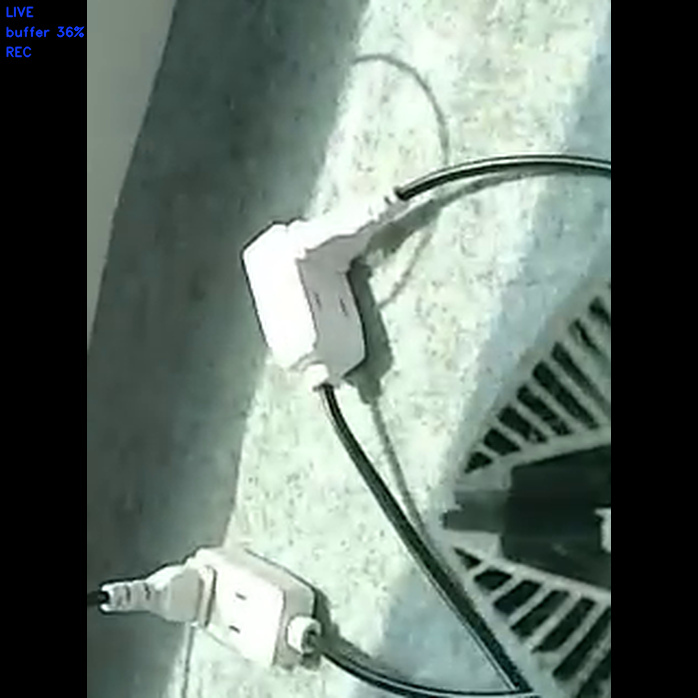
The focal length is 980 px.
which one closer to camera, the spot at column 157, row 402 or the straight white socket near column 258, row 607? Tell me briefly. The straight white socket near column 258, row 607 is closer.
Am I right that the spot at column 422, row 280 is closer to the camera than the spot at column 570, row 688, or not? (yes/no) no
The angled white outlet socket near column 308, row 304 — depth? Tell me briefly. The depth is 0.304m.
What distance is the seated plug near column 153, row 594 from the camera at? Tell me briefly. Its depth is about 0.328m.
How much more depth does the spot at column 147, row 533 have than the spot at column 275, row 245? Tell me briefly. 0.064m, approximately.
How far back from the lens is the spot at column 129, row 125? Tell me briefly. It's 0.413m away.
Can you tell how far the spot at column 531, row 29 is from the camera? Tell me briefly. Approximately 0.281m.
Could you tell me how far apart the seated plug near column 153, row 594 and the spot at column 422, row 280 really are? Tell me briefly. They're about 0.140m apart.
